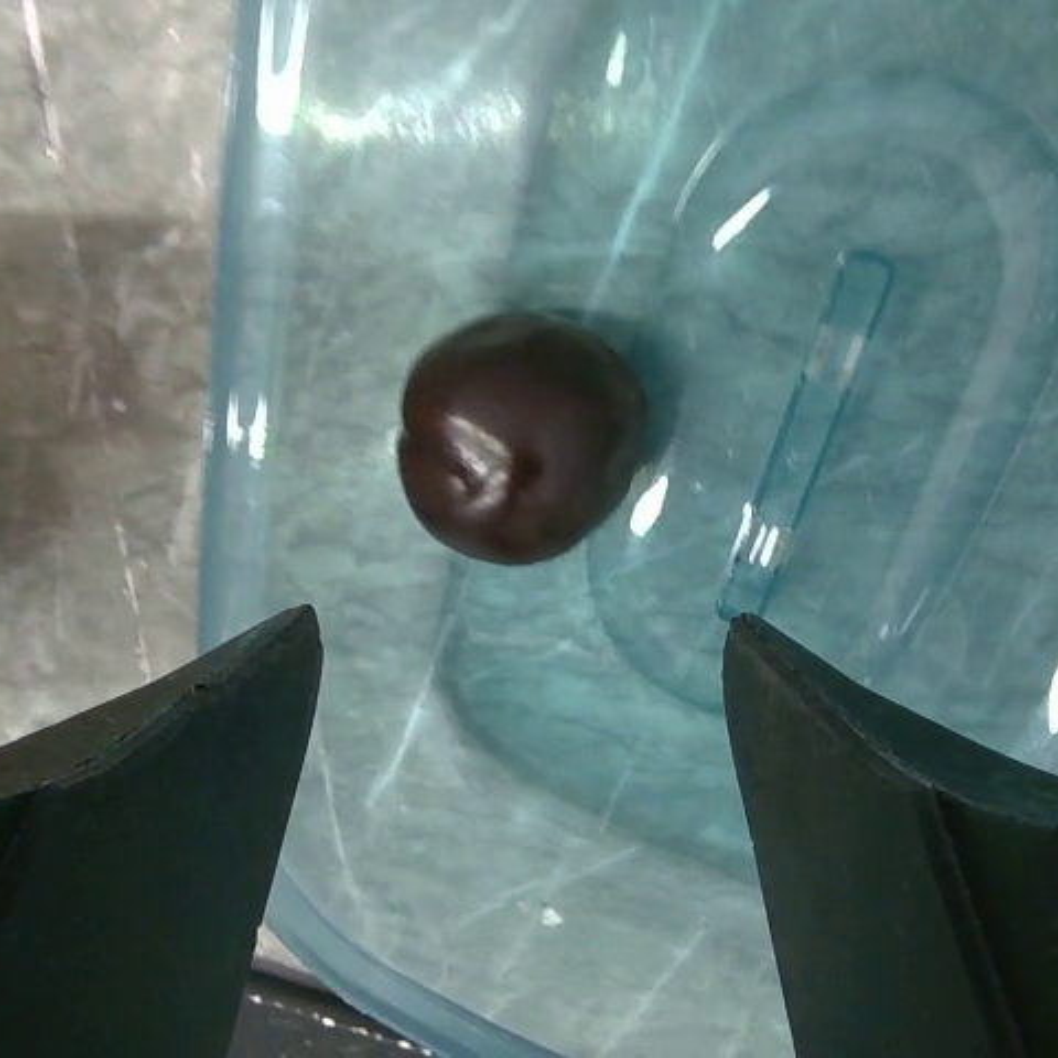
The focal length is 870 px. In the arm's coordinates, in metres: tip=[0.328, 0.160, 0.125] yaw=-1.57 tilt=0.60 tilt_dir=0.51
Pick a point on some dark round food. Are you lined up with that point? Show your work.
Dark round food: pixel (521, 439)
Going straight down, the gripper lands at: (625, 498)
Offset right in the picture ≈ -0.021 m
Offset up in the picture ≈ 0.018 m
Picture right, in the arm's axes = (cos(yaw), sin(yaw)) = (cos(-1.57), sin(-1.57)) = (0.001, -1.000)
Picture up, in the arm's axes = (-sin(yaw), cos(yaw)) = (1.000, 0.001)
Move = offset right × picture right + offset up × picture up = -0.021 × (0.001, -1.000) + 0.018 × (1.000, 0.001) = (0.018, 0.021) m
Target = tip + move = (0.328, 0.160) + (0.018, 0.021) = (0.346, 0.181) m
Length of the move = √(0.018² + 0.021²) = 0.028 m
Lined up (within 0.02 m)? 0.028 ≥ 0.02, so no
